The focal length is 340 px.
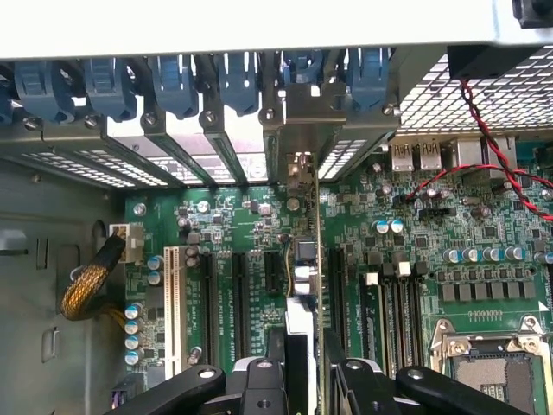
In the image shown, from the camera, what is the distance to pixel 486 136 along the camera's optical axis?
115 mm

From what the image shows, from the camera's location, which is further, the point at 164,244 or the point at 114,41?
the point at 164,244

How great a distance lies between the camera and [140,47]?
76 mm

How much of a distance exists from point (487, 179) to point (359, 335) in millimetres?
126

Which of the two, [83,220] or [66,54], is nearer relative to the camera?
[66,54]

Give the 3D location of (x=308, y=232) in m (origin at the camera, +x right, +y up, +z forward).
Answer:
(0.021, -0.013, 0.221)

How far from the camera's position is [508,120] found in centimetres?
17.9

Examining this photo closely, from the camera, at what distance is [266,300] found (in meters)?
0.217

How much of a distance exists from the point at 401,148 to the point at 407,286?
0.087 m

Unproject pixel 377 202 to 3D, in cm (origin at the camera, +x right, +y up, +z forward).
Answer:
(6.7, 0.6, 22.3)

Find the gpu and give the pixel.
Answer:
[301, 258]

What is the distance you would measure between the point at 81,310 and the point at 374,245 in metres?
0.169

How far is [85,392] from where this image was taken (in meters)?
0.182

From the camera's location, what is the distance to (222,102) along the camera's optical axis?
108mm

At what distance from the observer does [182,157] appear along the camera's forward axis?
15.2 cm

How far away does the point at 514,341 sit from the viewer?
0.699ft

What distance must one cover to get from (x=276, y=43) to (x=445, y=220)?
18.9 centimetres

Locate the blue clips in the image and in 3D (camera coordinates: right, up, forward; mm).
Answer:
[177,82], at (-30, 39, 102)

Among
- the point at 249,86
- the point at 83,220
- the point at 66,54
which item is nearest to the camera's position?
the point at 66,54
